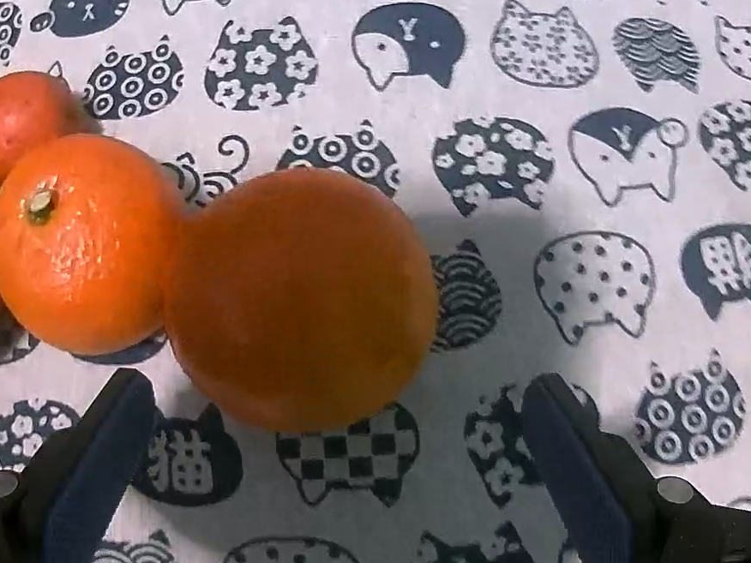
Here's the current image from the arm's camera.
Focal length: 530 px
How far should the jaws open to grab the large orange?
2.4 inches.
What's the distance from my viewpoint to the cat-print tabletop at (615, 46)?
6.8 inches.
